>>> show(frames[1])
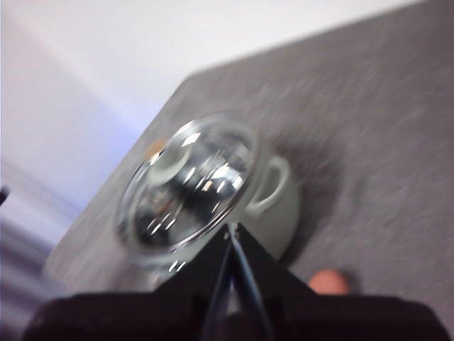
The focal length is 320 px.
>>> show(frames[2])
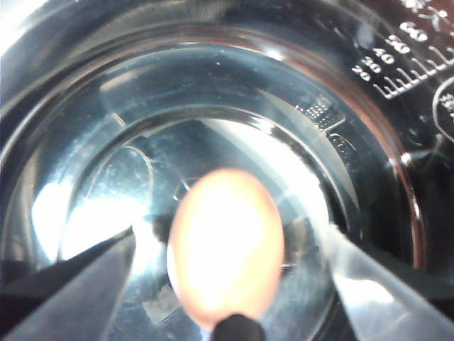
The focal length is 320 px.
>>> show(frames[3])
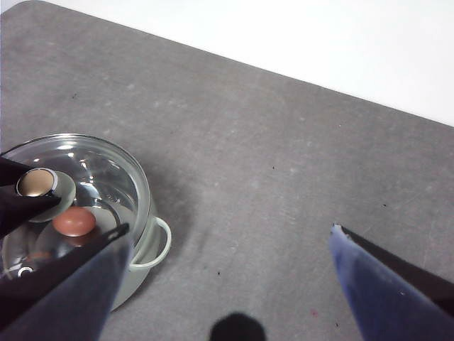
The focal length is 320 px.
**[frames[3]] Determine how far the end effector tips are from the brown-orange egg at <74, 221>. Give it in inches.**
15.1

